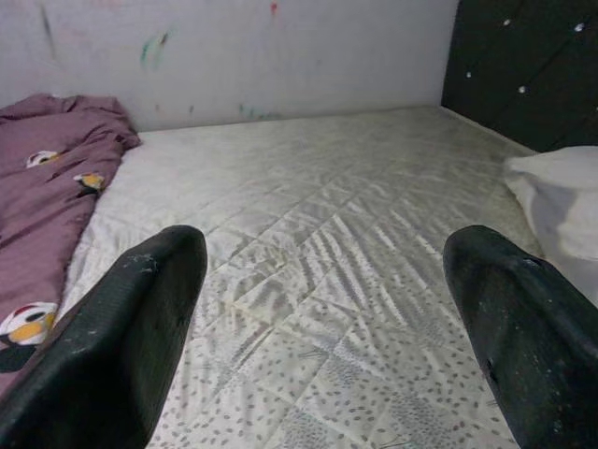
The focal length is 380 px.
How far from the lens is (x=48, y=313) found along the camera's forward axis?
0.600 m

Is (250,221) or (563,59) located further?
(563,59)

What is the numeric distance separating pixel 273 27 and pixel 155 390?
4.626 feet

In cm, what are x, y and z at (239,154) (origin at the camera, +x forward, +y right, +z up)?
(115.2, -18.6, 21.1)

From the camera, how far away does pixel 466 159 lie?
1.108 m

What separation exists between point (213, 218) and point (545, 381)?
2.690ft

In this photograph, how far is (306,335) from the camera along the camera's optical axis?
568 millimetres

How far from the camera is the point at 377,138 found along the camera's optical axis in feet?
4.119

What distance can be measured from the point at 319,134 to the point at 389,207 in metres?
0.513

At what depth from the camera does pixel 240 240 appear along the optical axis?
77.3 cm

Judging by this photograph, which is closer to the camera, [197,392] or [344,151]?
[197,392]

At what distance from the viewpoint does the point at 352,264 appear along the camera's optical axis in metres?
0.706

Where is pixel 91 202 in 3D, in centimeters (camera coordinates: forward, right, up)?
(90.2, -50.0, 5.2)

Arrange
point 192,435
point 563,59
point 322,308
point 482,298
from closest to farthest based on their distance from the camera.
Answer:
point 482,298 → point 192,435 → point 322,308 → point 563,59

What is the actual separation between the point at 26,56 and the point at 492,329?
1.512 metres

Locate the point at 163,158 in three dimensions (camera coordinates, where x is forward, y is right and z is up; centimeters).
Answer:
(113.7, -41.3, 19.8)

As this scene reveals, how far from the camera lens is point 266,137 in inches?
49.85

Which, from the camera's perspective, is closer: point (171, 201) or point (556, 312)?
point (556, 312)

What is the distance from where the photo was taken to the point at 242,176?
1025 millimetres

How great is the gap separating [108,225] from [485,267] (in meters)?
0.880

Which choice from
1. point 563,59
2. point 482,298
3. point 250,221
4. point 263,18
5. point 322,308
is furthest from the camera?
point 263,18

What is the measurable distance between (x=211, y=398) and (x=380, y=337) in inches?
9.89

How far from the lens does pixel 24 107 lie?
3.872 feet
